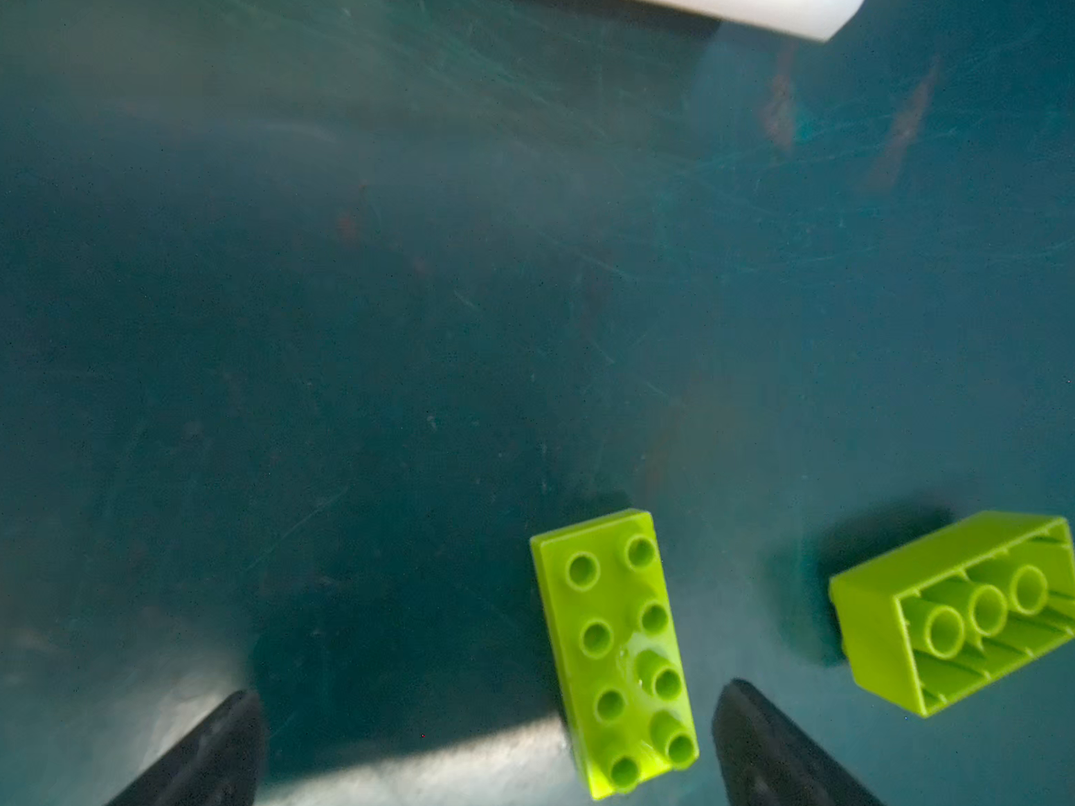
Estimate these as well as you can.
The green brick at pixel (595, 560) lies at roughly 11 centimetres from the camera.
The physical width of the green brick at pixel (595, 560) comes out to 3 centimetres.
